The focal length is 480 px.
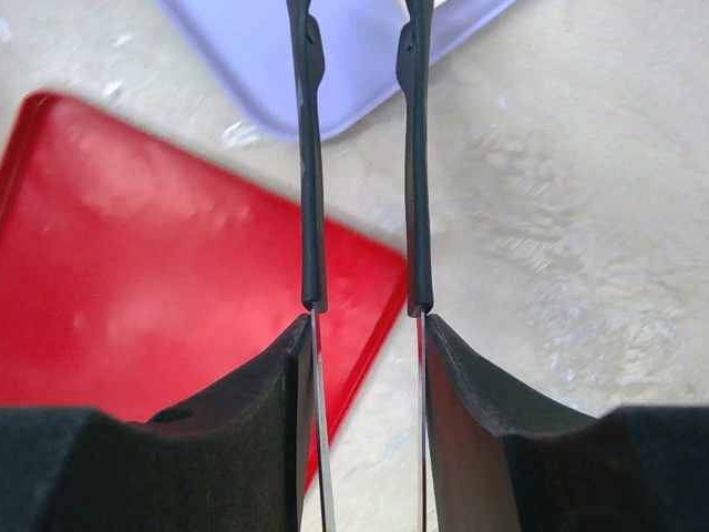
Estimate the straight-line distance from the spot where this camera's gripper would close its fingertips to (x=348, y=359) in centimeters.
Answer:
12.0

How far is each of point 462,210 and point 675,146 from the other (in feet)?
0.39

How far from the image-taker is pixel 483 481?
5.9 cm

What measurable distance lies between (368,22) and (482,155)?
85 mm

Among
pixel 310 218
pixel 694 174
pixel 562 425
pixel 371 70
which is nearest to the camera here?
pixel 562 425

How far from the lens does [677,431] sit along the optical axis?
32 millimetres

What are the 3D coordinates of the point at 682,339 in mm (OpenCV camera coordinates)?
(195, 44, 275)

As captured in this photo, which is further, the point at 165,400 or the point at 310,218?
the point at 165,400

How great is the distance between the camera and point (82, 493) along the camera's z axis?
0.111 feet

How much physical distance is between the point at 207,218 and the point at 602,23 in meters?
0.22

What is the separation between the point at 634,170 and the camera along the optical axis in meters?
0.25

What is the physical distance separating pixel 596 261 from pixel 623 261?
16mm

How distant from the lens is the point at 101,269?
0.25 meters

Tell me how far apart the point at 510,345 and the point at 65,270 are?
238 millimetres

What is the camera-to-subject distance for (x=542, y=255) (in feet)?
0.85

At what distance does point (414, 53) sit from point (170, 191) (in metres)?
0.15

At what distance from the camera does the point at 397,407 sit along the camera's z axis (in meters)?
0.27

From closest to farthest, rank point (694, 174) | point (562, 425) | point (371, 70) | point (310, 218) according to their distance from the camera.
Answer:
point (562, 425)
point (310, 218)
point (371, 70)
point (694, 174)

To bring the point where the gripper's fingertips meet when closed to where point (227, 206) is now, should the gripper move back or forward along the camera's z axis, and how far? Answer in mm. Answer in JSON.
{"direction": "forward", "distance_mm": 93}

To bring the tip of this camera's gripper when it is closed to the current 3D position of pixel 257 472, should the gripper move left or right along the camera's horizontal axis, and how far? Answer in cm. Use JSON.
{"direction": "left", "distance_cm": 1.8}

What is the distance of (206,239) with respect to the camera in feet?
0.81

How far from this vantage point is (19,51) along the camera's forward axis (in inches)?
8.82

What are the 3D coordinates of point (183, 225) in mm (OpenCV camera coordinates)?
(-85, -20, 244)

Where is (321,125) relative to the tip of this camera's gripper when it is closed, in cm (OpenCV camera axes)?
(-2.0, -8.5, 8.5)

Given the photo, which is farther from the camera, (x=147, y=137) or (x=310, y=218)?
(x=147, y=137)

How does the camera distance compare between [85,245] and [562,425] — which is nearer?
[562,425]

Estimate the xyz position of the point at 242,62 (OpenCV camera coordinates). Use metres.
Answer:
(-0.052, -0.095, 0.227)
